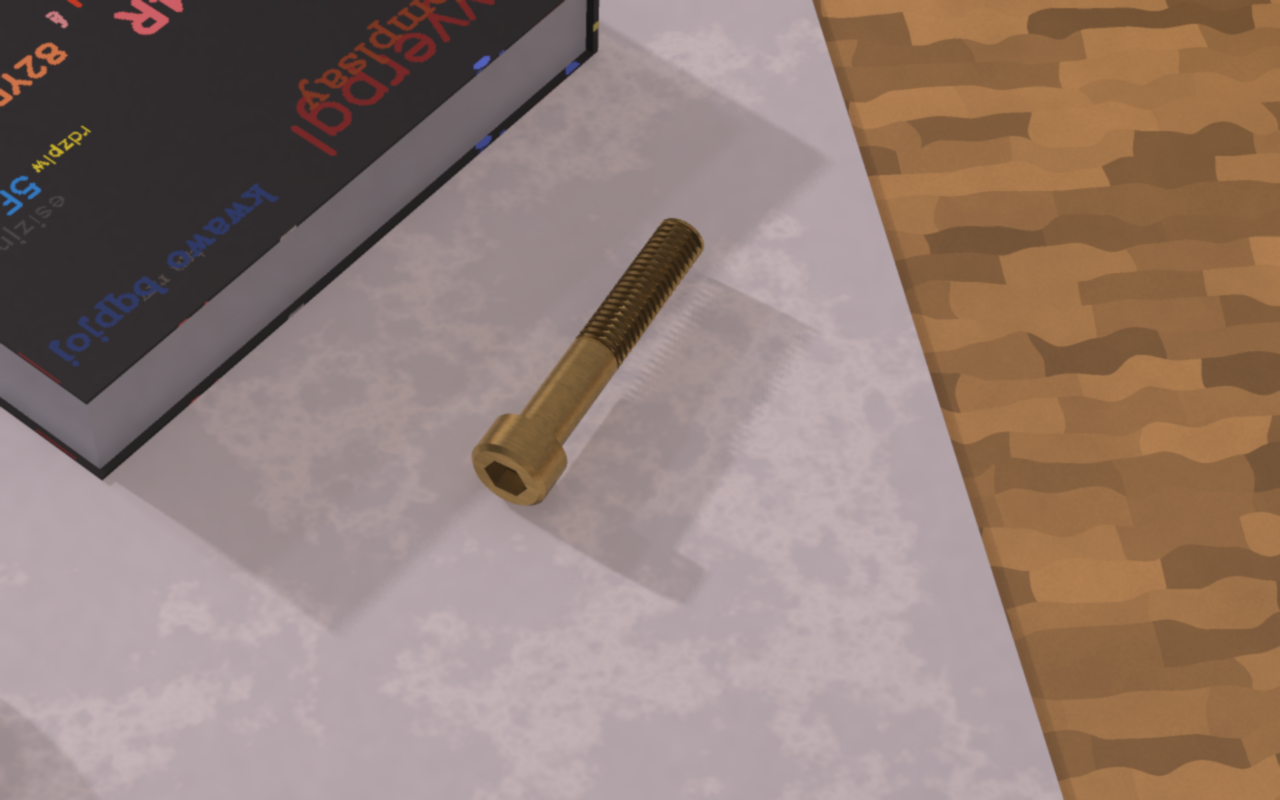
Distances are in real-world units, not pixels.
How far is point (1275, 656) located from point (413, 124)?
22.4 centimetres

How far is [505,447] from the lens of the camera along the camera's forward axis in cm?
60.6

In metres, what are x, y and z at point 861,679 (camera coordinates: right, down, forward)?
(0.046, 0.058, 0.595)

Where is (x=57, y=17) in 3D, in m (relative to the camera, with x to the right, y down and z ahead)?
(-0.136, -0.089, 0.666)

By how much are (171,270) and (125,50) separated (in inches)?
2.69

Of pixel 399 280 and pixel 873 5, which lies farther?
pixel 873 5

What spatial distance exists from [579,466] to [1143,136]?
0.560ft

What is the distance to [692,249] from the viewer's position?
2.134 ft

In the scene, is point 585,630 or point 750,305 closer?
point 585,630

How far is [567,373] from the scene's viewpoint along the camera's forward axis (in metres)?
0.623

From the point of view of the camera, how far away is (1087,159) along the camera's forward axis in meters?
0.689

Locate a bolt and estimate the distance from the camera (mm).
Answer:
(583, 371), 624 mm

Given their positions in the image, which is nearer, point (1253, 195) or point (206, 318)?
point (206, 318)

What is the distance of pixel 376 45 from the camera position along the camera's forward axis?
664mm

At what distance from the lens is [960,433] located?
0.637 metres

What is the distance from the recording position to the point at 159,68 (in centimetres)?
65.7

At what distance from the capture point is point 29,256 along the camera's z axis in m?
0.622

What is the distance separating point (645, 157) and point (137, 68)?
0.397 ft
